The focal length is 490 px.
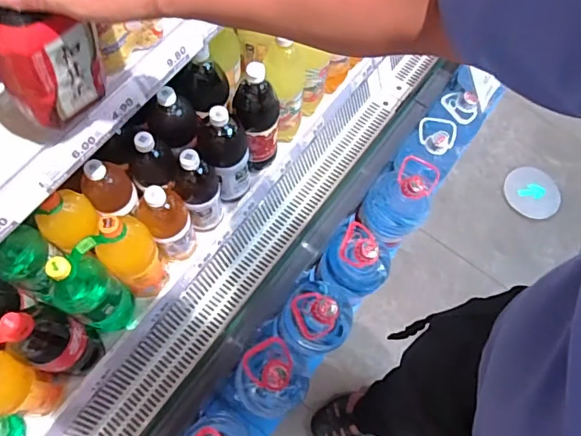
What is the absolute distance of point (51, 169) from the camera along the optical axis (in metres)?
0.579

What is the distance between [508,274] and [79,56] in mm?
1347

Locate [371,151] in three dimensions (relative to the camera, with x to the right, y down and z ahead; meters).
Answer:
(0.201, -0.170, 1.230)

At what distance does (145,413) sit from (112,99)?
64.4 centimetres

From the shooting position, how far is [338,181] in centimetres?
122.4

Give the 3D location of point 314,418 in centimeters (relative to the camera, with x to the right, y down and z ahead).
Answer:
(5.7, 50.3, 124.2)

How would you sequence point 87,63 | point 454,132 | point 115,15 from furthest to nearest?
1. point 454,132
2. point 87,63
3. point 115,15

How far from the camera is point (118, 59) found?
591 mm

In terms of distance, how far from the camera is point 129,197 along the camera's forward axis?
0.854 meters

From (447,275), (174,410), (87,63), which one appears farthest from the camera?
(447,275)

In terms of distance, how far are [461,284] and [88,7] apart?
129.0cm

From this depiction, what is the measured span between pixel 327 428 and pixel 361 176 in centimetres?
62.7

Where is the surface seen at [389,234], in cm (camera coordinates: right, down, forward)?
(25.5, 4.0, 128.4)

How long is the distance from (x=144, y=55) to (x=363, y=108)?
2.161 ft

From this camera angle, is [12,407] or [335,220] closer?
[12,407]

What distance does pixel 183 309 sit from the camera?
1.003 metres

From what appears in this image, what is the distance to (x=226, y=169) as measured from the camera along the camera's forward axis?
34.38 inches

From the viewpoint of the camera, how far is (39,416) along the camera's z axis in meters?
0.804

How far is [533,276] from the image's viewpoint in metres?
1.468

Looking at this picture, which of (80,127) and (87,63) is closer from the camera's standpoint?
(87,63)

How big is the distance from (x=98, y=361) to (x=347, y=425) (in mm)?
625

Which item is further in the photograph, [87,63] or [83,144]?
[83,144]

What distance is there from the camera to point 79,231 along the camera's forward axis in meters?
0.771
